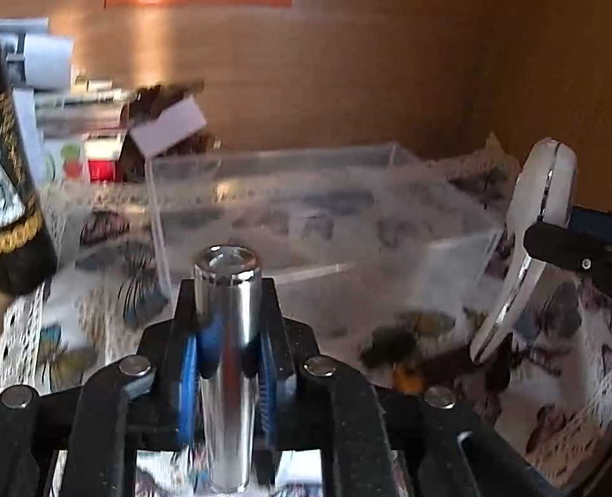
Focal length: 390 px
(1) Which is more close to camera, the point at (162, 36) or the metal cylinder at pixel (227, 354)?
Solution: The metal cylinder at pixel (227, 354)
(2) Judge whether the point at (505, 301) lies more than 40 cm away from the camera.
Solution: No
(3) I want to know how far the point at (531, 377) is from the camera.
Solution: ~26.4 cm
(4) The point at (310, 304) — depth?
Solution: ~24.5 cm
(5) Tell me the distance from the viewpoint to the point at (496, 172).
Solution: ~51.8 cm
